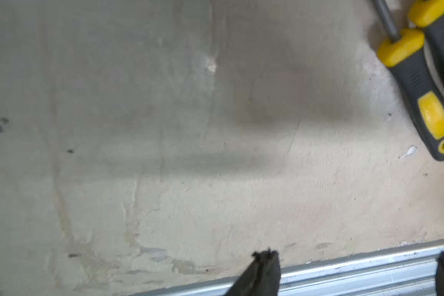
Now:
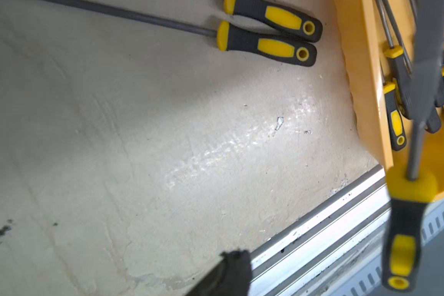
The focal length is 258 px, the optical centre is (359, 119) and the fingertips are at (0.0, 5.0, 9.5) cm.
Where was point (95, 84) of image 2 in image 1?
out of view
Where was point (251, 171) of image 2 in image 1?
[341, 191]
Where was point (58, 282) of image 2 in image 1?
[44, 219]
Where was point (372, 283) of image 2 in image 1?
out of view
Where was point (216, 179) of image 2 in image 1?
[298, 183]
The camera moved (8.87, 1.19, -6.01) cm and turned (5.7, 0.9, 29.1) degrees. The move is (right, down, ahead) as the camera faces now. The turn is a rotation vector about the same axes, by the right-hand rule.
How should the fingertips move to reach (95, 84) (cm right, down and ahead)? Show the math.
Same point in image 1: out of view, so can't triangulate
Estimated depth ≈ 13.8 cm
Right of the camera = (x − centre x) × depth ÷ focal length = (95 − 359) × 13.8 ÷ 258 = -14.1 cm
Down from the camera = (y − centre y) × depth ÷ focal length = (84 − 119) × 13.8 ÷ 258 = -1.9 cm
From the fingertips = (right, down, depth) − fingertips = (-14.1, -1.9, 13.8) − (0.0, 5.0, 9.5) = (-14.1, -6.9, 4.3) cm
Between the fingers? no
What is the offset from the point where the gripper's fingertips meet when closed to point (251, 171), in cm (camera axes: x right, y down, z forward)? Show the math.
Same point in image 1: (341, 191)
Lens distortion: small
Corrected for the turn = (341, 191) rotated by (-5.7, -0.9, -29.1) degrees = (382, 219)
Parallax in x = 382 − 251 = 131 px
Pixels from centre = 382 − 359 = 23 px
Depth = (focal length × move right − pixels from centre × move ahead) ÷ parallax = (258 × 8.87 − 23 × (-6.01)) ÷ 131 = (2288.46 − (-138.23)) ÷ 131 = 2426.69 ÷ 131 = 18.5 cm
Right of the camera ≈ -7.7 cm
Down from the camera ≈ 3.5 cm
From the fingertips = (right, down, depth) − fingertips = (-7.7, 3.5, 18.5) − (0.0, 5.0, 9.5) = (-7.7, -1.5, 9.0) cm
Between the fingers? no
